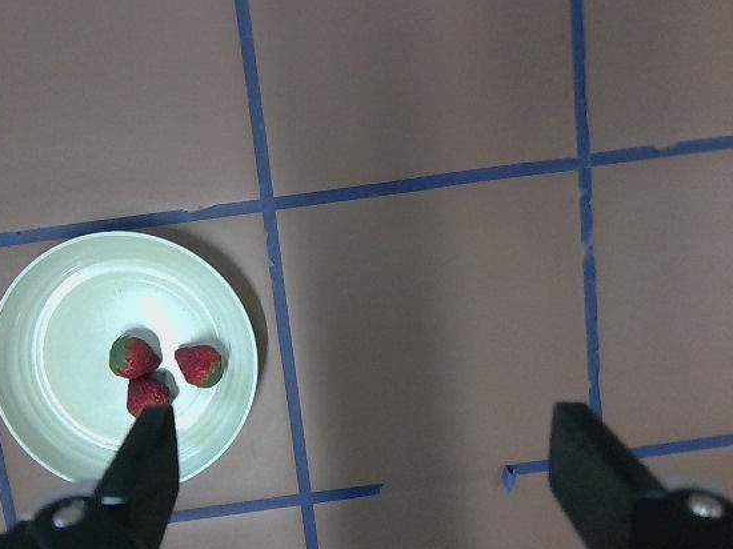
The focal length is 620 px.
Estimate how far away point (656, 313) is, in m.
0.487
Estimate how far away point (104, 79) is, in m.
0.451
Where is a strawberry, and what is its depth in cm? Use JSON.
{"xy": [201, 363], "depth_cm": 45.3}
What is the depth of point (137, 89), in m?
0.452
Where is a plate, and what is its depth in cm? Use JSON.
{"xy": [103, 285], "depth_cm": 46.5}
